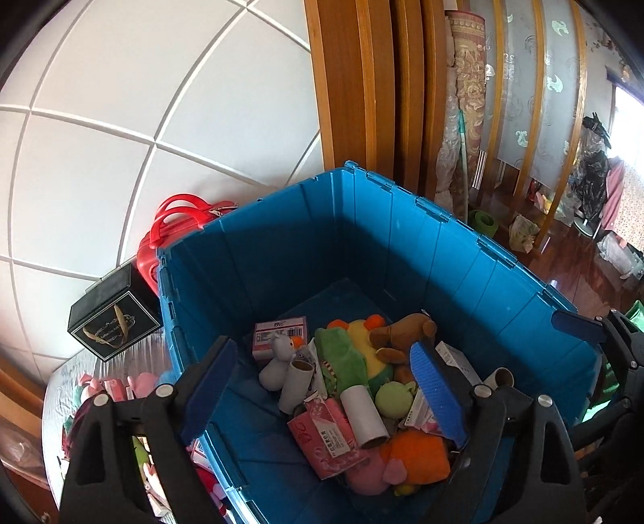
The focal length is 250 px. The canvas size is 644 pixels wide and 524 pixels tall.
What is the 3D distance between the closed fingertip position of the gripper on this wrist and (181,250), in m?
0.31

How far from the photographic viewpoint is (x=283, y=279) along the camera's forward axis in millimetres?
496

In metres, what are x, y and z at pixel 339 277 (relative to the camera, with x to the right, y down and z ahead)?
(0.041, 0.023, 0.593)

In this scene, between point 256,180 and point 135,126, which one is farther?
point 256,180

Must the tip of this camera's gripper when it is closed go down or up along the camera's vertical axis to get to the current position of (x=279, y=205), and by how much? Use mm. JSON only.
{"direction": "up", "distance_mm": 140}

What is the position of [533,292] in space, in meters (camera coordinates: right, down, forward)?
(0.288, 0.034, 0.246)

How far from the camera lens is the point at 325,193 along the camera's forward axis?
44.9 cm

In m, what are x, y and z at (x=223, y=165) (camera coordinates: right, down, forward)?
(-0.245, -0.256, 0.549)

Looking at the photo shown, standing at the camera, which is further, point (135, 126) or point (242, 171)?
point (242, 171)

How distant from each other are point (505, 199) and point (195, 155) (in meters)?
1.47

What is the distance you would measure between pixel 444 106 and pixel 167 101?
69.6 cm

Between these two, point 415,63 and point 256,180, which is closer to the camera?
point 415,63

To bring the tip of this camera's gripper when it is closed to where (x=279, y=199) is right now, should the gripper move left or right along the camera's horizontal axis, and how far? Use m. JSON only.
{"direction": "left", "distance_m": 0.070}

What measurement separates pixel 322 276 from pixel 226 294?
218 mm

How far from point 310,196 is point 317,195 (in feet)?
0.05

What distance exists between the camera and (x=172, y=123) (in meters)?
0.42

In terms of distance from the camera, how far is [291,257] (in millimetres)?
476

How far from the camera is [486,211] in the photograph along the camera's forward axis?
105.7cm

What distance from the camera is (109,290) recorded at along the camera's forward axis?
465mm

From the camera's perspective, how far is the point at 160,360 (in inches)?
20.64

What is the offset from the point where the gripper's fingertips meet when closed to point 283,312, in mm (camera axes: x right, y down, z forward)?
(-86, 65, 414)

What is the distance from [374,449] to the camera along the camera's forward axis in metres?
0.29

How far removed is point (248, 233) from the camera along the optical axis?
1.312 ft

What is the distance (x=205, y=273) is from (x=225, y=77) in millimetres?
439

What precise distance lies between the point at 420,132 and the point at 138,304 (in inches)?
33.98
